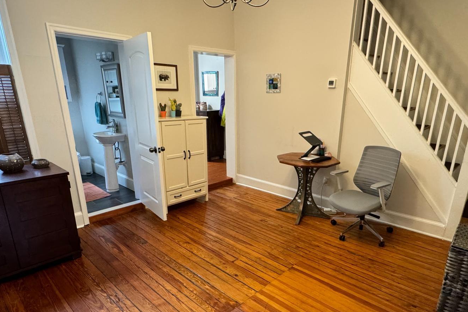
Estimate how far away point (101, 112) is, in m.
4.41
